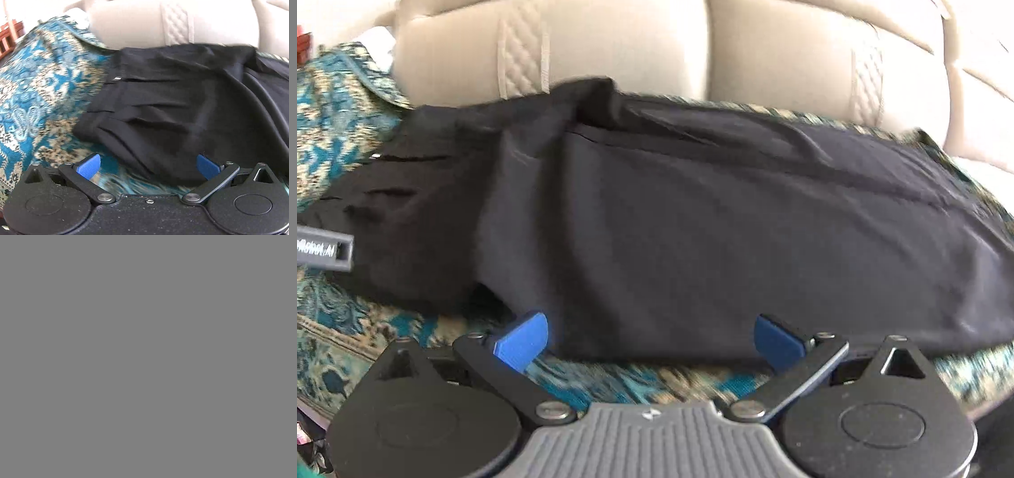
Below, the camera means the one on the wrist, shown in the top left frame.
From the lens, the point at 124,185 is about 0.173m away.
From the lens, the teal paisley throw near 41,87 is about 0.294m away.
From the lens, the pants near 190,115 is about 0.202m away.
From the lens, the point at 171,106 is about 0.221m away.
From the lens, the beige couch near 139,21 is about 0.436m away.
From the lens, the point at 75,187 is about 0.067m away.
